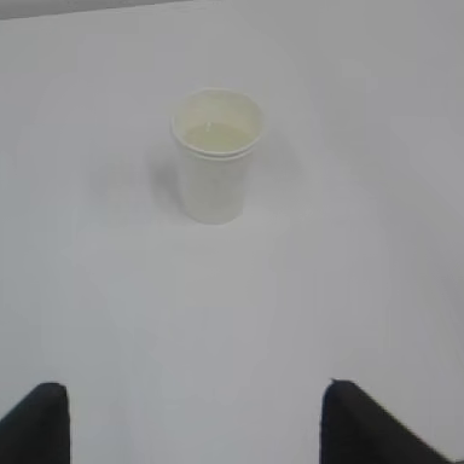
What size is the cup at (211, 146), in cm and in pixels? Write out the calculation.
Physical size ≈ 10.0 cm
Opposite edges: (193, 217), (226, 90)
Size in the image = √((226 − 193)² + (217 − 90)²) = 131 px
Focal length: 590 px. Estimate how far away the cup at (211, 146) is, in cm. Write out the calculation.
Depth = focal length × physical size / size in the image = 590 × 10.0 / 131 = 45.0 cm
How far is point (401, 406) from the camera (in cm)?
37.9
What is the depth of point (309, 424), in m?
0.372
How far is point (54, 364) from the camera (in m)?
0.397
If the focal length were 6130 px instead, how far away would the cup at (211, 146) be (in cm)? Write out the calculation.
Depth = focal length × physical size / size in the image = 6130 × 10.0 / 131 = 467.9 cm
